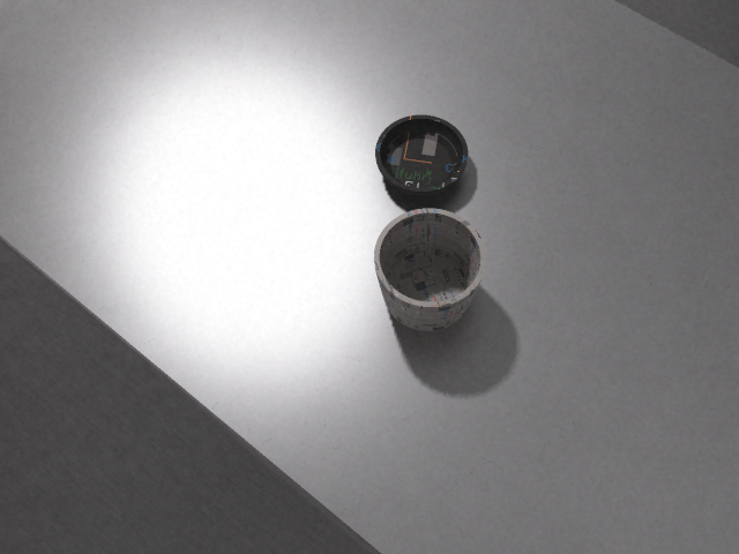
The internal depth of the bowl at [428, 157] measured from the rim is 0.02 metres.
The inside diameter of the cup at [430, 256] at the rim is 0.09 metres.
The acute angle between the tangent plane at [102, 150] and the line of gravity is 90°.
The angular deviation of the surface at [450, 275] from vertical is 90°.
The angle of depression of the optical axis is 63°.
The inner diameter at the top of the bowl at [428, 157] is 0.08 metres.
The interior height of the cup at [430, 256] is 0.07 metres.
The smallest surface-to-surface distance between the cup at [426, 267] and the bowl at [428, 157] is 0.05 metres.
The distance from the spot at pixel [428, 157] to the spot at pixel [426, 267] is 0.12 metres.
